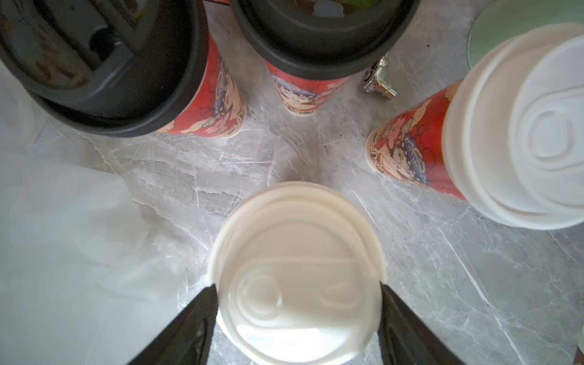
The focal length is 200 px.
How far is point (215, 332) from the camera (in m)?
0.286
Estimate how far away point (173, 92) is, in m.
0.092
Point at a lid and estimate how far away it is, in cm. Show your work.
Pixel: (297, 285)
Endpoints: (207, 273), (385, 273)
Size in pixels = 385 - 207 = 178 px
Physical size ~ 8.3 cm
Distance = focal length * physical size / size in pixels = 200 * 8.3 / 178 = 9.3 cm
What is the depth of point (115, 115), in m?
0.091
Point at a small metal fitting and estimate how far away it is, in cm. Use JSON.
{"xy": [377, 81], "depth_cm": 23.6}
